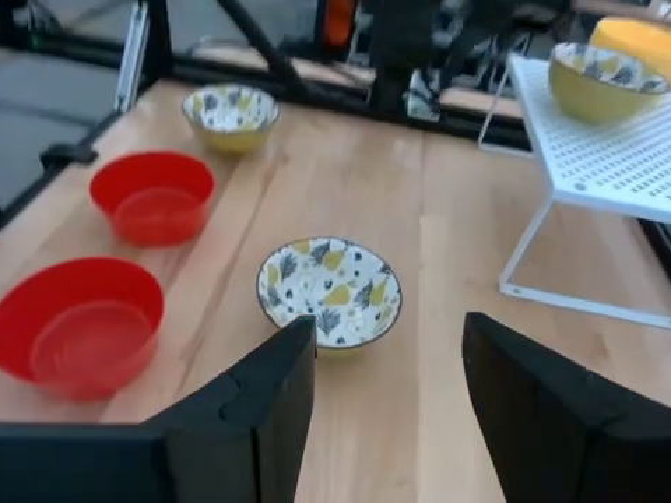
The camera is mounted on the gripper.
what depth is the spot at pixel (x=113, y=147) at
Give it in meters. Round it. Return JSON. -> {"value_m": 0.58}
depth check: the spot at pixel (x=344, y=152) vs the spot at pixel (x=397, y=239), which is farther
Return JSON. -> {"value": "spot at pixel (x=344, y=152)"}
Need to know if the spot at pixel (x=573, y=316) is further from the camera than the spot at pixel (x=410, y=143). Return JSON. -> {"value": false}
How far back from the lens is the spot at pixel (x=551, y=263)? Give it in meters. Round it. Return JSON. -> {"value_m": 0.52}
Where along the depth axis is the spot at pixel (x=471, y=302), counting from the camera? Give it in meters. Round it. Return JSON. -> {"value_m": 0.46}
